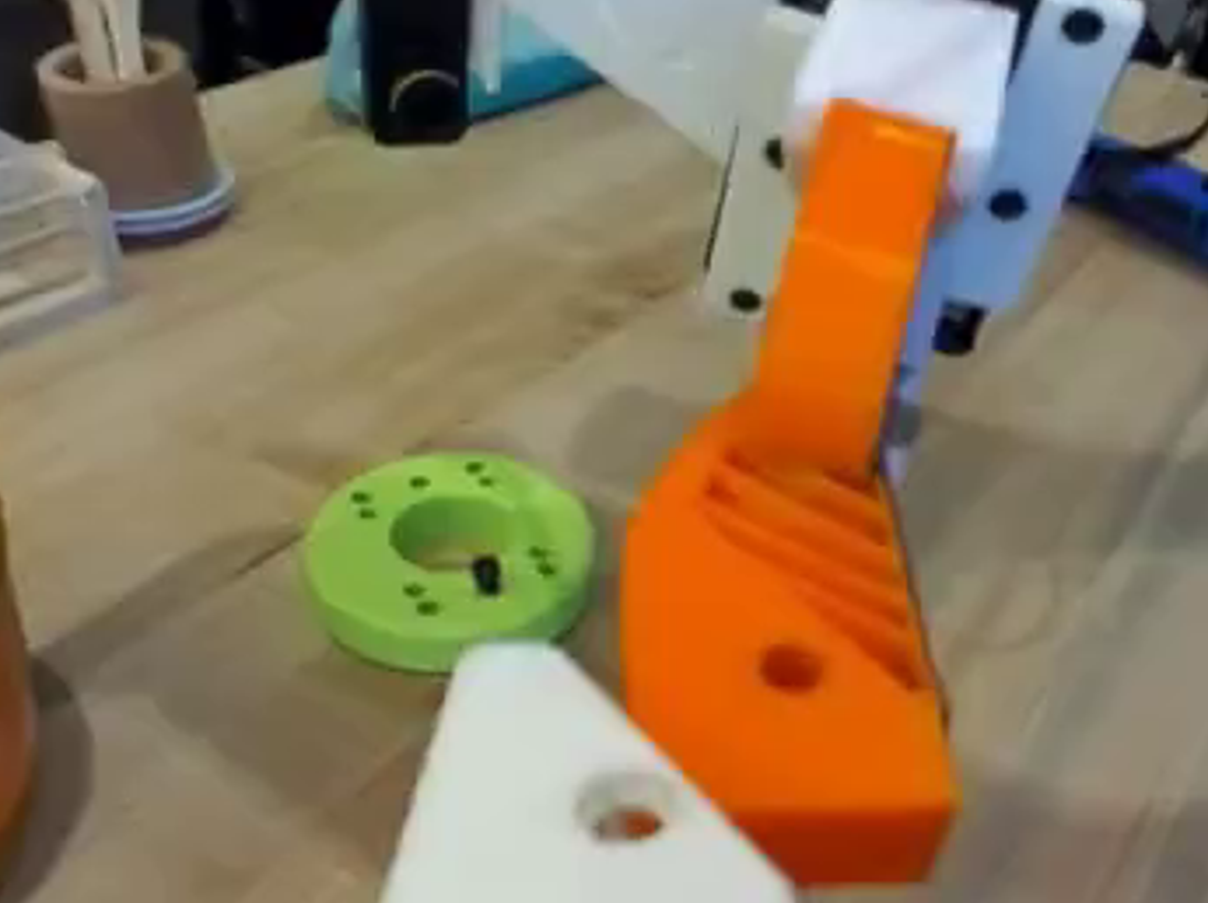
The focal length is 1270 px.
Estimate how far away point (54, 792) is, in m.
0.330
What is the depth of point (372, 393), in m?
0.486
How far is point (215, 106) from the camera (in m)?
0.677
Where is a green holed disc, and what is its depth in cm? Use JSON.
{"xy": [449, 544], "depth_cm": 41.7}
